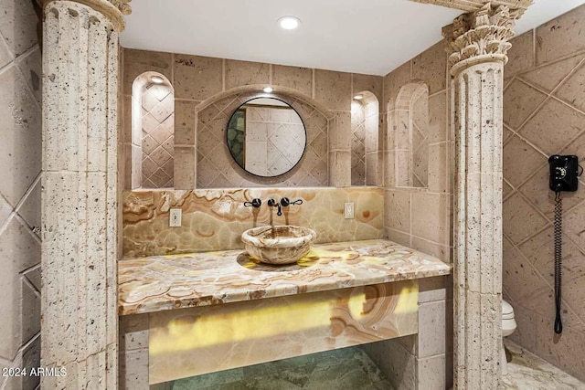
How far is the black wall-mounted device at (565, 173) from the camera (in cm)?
161.2
